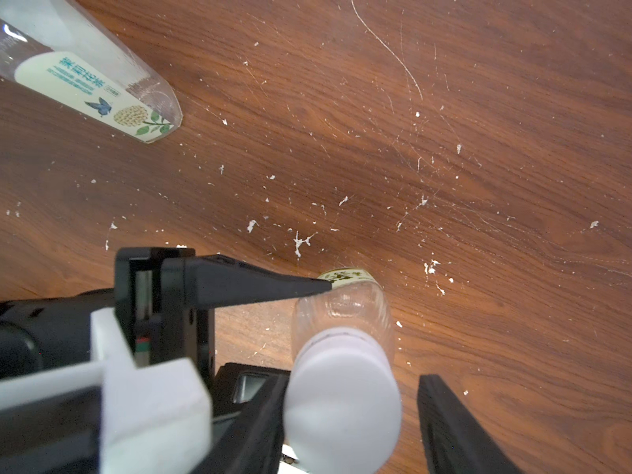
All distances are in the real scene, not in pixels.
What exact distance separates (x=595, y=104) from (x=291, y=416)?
0.429 meters

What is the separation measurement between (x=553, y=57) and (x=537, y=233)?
0.194m

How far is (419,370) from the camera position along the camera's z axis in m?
0.282

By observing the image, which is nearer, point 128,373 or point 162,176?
point 128,373

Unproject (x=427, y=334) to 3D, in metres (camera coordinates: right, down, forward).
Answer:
(0.125, 0.101, 0.283)

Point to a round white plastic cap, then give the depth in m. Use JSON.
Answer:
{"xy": [343, 410], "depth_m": 0.085}

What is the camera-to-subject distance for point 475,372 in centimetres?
27.5

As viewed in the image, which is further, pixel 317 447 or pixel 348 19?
pixel 348 19

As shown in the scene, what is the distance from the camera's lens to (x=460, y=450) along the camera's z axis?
2.41 inches

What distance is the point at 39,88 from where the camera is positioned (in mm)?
218

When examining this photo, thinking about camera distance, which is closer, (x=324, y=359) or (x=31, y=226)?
(x=324, y=359)

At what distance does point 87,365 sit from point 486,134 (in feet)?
1.182

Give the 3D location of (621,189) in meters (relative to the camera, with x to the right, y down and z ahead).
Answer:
(0.347, -0.051, 0.268)

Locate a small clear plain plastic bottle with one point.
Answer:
[343,308]

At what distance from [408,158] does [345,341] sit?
0.254 metres

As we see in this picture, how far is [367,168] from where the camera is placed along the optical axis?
0.982 feet

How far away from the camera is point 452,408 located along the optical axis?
7.2cm

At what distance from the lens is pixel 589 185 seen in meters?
0.272

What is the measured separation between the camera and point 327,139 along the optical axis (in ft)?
1.004
